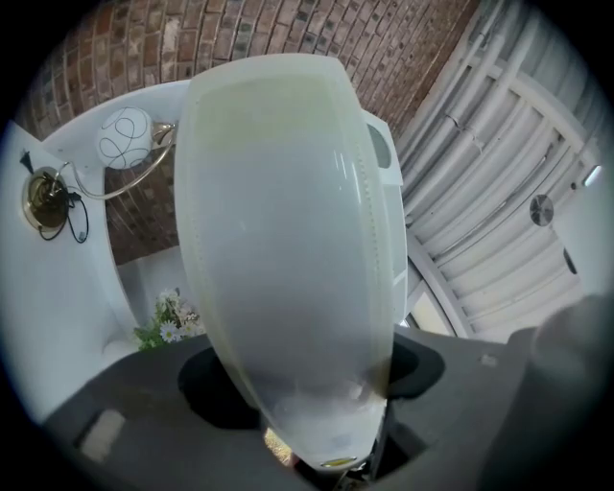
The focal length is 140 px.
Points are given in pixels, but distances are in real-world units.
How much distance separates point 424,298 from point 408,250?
49.0 centimetres

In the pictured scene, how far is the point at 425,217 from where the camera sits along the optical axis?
3.930 ft

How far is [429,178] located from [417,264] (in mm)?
795

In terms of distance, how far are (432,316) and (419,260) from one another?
1.855ft

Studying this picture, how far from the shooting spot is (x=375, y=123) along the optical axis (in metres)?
0.420

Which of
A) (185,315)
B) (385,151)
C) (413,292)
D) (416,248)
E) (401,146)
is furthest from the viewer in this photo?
(416,248)

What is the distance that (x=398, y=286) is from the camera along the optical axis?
2.060ft

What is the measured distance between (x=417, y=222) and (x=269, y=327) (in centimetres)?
168.2

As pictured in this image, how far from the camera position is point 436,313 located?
1.006 metres

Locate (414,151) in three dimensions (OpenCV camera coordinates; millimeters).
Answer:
(799, -732, 837)

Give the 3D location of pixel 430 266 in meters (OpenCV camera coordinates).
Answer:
(1.165, 0.188, 1.157)

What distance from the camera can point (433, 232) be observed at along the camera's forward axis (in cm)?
118.3

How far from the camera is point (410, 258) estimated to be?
1.327m

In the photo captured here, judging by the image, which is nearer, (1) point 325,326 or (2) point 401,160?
(1) point 325,326

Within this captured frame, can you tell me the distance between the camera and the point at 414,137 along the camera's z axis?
78.4 cm

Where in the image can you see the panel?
(278, 239)

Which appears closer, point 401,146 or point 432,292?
point 401,146

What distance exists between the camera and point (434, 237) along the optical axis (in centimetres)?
116.8
